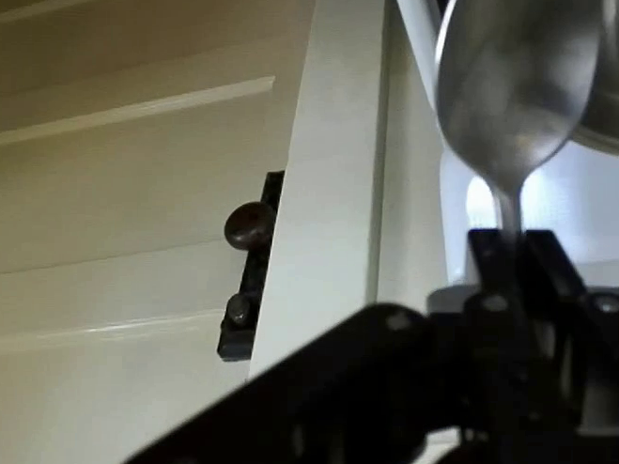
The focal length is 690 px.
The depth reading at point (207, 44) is 106.8 cm.
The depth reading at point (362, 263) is 53.8 cm.
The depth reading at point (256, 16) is 106.9 cm.
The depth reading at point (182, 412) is 67.5 cm.
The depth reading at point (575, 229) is 40.0 cm.
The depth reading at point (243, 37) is 104.8 cm.
